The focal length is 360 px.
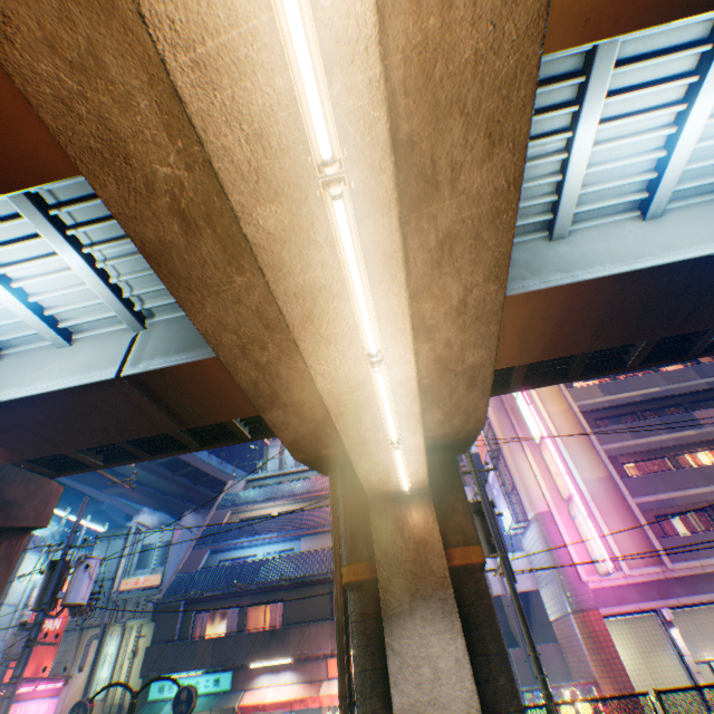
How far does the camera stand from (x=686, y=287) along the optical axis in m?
6.53

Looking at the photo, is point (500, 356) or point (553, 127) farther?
point (500, 356)

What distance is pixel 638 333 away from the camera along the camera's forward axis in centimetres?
737

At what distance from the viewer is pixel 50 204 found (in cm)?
596

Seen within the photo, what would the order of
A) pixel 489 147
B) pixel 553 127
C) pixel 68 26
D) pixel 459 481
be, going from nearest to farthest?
pixel 68 26 < pixel 489 147 < pixel 553 127 < pixel 459 481

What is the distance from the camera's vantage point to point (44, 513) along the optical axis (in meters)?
11.9

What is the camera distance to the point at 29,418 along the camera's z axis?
7566 mm

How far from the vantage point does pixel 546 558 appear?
1917cm

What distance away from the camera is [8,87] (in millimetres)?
3588

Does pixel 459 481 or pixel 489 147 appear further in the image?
pixel 459 481

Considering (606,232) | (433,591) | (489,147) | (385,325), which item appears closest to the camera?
(489,147)

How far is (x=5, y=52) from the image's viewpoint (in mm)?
2795

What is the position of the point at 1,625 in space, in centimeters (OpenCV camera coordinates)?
(-2201, 1662, 2211)

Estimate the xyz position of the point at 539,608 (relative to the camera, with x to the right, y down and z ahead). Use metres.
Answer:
(11.38, 15.70, 22.28)

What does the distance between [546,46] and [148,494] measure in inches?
2223

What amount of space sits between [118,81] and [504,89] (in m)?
3.37

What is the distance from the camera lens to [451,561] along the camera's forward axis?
25.9 ft

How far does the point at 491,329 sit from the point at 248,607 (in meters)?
22.2

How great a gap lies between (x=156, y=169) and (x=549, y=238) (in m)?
6.69

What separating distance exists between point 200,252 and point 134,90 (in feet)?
5.11

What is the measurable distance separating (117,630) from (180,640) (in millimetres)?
5962

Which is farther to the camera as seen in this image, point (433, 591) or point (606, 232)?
point (433, 591)

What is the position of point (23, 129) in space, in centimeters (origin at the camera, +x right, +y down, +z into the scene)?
(-360, -245, 386)
